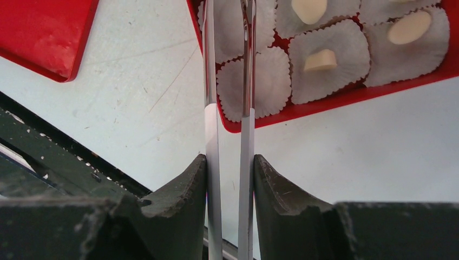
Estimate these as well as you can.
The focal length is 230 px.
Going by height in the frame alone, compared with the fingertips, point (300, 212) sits lower.
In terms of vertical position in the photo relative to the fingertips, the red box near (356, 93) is further up.
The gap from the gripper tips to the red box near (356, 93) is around 173 millimetres.
